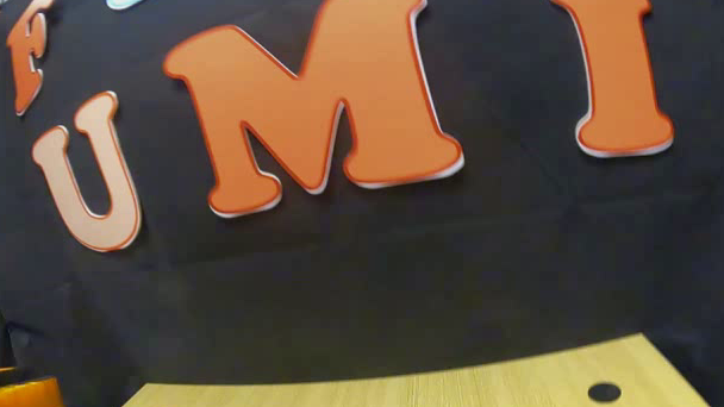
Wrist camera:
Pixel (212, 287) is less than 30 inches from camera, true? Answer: Yes.
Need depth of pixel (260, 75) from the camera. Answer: 18.2 inches.
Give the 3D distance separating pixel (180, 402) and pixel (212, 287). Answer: 12.6 inches.
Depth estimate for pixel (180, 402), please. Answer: 23.9 inches.
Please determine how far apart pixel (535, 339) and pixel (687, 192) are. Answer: 14.9 inches.
